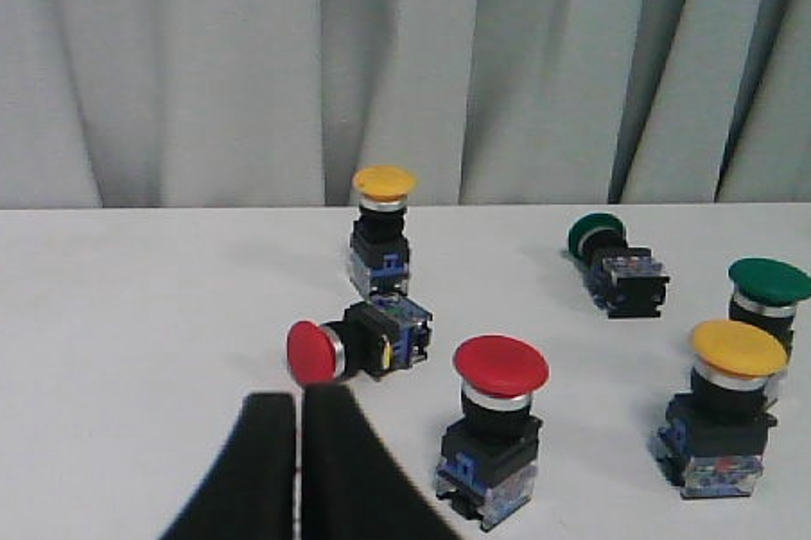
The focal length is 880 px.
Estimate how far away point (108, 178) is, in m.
0.674
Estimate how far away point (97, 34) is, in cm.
61.9
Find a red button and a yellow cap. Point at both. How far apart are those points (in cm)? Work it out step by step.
Red button: at (497, 365), depth ≈ 35.9 cm
Yellow cap: at (386, 183), depth ≈ 52.6 cm
Difference across the image ≈ 8.8 cm
Depth difference = 52.6 - 35.9 = 16.7 cm
Total distance = sqrt(difference across the image^2 + depth difference^2) = sqrt(8.8^2 + 16.7^2) = 18.9 cm
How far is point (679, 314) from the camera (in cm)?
54.7
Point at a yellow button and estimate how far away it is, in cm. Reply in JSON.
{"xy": [734, 347], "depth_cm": 37.5}
